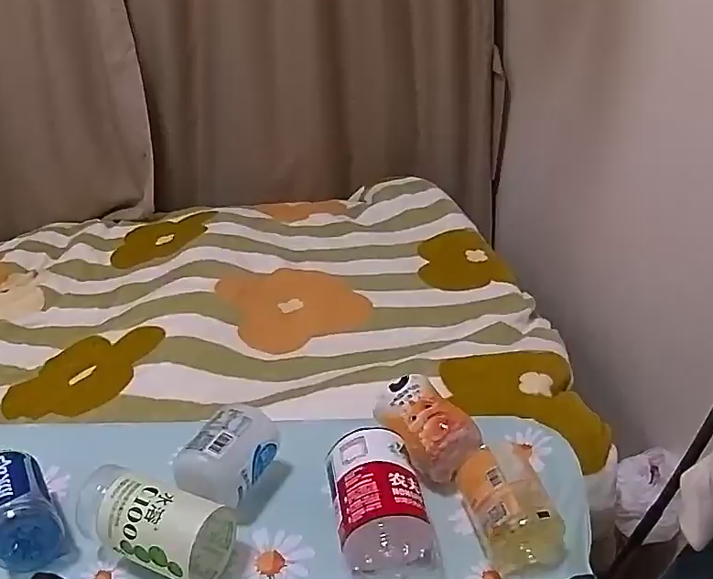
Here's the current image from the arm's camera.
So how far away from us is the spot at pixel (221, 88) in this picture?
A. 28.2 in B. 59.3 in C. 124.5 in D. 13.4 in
B
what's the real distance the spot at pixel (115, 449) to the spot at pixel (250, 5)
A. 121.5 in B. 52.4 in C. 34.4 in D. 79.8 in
B
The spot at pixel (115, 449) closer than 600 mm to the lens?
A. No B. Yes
B
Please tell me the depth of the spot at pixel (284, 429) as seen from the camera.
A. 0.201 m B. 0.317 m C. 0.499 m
C
